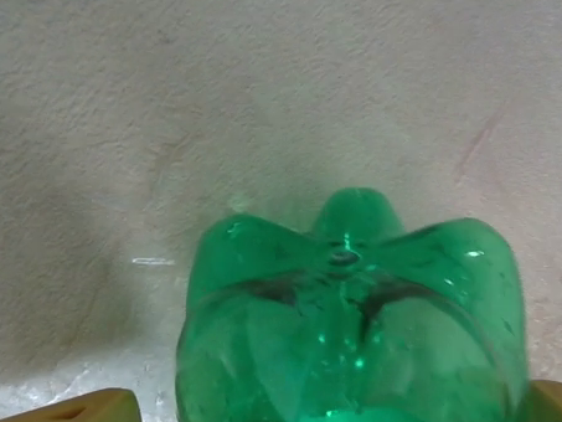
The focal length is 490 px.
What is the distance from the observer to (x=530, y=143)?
0.415ft

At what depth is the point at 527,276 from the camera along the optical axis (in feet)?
0.476

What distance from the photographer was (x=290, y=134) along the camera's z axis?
0.336 feet

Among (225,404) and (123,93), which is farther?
(123,93)

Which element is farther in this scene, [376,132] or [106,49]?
[376,132]

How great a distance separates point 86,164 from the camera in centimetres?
9.1

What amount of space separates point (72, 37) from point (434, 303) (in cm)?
7.2

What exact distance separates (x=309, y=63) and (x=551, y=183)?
84 millimetres

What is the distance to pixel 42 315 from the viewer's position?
0.321 feet

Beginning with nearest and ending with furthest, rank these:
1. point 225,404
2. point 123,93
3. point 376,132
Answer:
point 225,404 < point 123,93 < point 376,132

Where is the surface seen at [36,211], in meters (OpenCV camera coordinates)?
(-0.044, 0.000, 0.091)

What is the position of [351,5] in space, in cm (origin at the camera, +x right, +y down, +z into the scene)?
(1.4, -4.1, 9.7)

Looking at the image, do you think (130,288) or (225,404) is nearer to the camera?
(225,404)

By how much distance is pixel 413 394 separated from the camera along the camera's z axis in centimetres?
6.4

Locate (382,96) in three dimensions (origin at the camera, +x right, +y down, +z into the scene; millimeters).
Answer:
(23, -25, 107)

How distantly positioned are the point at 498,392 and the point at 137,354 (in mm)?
75

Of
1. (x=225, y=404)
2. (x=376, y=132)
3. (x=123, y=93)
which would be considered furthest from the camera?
(x=376, y=132)

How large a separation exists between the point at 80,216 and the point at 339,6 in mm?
65

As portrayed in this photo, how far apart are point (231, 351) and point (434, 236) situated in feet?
0.121

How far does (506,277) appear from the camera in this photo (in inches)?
3.01

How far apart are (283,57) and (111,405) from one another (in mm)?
72

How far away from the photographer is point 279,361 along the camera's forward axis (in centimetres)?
6.4

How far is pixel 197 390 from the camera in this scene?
7.0 centimetres
